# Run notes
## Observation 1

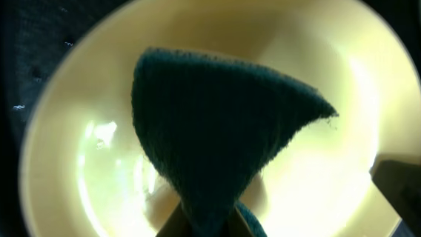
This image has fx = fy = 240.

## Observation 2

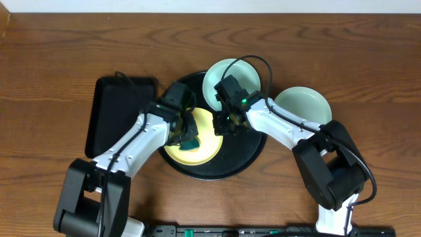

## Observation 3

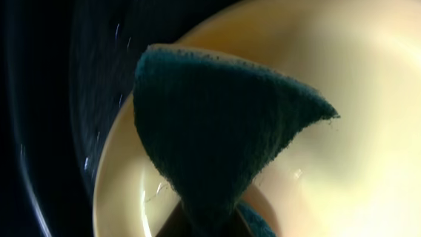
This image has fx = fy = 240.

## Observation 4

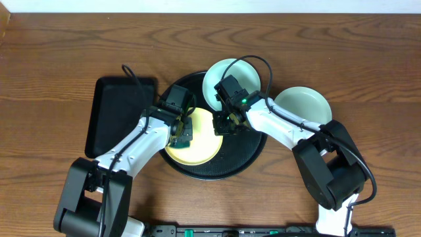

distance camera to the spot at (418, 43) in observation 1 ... 0.123 m
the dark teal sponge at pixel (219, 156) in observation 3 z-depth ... 0.076 m
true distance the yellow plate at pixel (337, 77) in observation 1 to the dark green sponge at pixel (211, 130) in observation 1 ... 0.079 m
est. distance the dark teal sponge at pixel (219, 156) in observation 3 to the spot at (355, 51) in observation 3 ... 0.075 m
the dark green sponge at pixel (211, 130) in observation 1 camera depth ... 0.075 m
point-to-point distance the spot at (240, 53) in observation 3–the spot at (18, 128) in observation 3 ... 0.108 m
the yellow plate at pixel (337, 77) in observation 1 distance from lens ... 0.118 m
